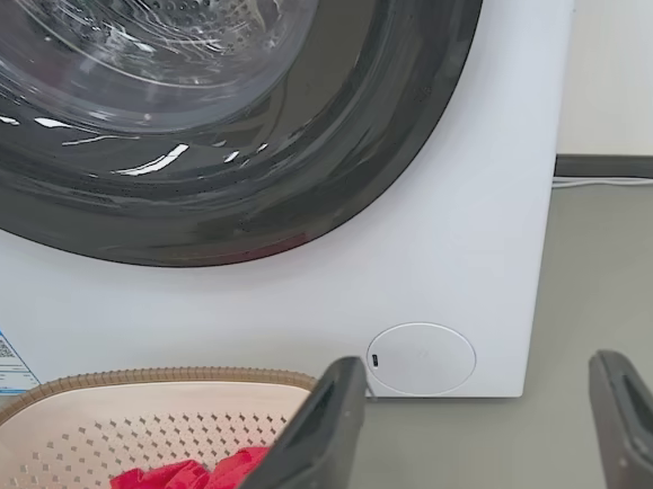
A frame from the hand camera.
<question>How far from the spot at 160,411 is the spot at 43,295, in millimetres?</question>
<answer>About 161 mm apart.</answer>
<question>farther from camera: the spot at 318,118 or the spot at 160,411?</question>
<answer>The spot at 160,411 sits farther back.</answer>
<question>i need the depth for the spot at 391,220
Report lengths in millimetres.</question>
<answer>478 mm, roughly.</answer>
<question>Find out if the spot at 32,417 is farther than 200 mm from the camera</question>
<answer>yes</answer>
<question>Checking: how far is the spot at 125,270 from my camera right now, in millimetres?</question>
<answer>Maybe 563 mm.</answer>
